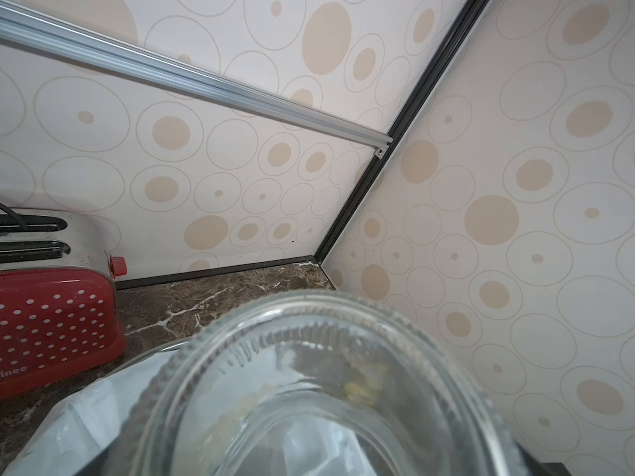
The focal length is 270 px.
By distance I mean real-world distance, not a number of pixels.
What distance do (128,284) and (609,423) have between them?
968mm

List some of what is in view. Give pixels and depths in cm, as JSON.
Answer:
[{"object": "red toaster", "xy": [17, 329], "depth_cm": 32.6}]

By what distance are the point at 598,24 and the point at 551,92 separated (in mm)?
108

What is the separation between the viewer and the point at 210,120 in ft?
1.555

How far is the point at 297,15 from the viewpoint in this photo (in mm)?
436

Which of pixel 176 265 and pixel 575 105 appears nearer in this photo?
pixel 575 105

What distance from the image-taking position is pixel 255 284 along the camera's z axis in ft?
2.383

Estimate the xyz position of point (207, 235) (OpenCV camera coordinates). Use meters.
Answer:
(-0.271, -0.005, 0.649)

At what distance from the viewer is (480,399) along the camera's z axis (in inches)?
2.68

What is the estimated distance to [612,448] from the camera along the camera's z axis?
18.95 inches

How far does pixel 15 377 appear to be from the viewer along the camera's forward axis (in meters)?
0.355

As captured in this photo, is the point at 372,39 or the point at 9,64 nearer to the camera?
the point at 9,64

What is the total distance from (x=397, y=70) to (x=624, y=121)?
1.365ft

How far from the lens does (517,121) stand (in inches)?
22.28

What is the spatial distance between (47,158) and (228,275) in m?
0.413

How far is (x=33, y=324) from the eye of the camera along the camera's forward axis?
0.335 metres

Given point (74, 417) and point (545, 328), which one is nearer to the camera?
point (74, 417)

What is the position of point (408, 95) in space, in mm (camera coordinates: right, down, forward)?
(240, -352, 703)
